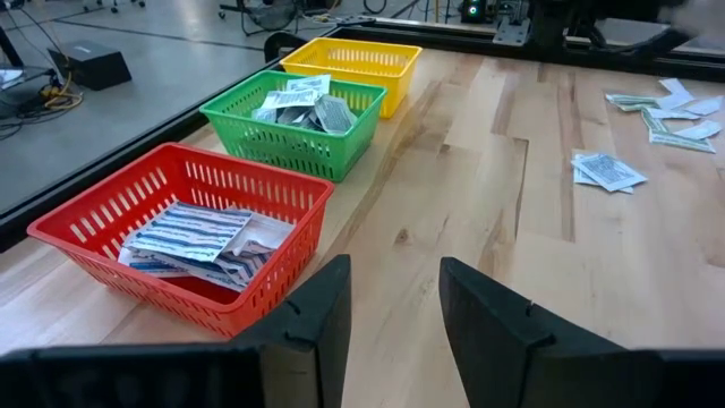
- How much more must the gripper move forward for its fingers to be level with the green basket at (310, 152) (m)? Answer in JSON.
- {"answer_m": 0.224}
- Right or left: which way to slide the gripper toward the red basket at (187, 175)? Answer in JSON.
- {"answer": "left"}
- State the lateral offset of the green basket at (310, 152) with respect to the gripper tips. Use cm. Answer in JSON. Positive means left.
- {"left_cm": 5.9}
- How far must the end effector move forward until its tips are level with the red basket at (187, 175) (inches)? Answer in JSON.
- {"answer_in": 7.5}
